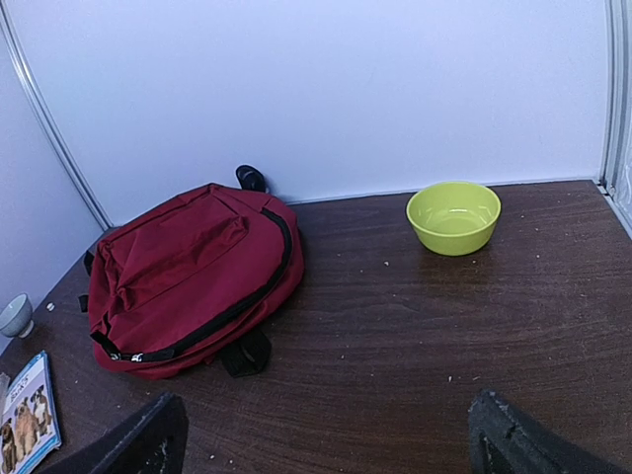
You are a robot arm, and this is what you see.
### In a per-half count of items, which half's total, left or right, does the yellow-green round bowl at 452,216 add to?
Right

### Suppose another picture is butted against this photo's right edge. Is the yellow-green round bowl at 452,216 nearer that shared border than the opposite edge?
Yes

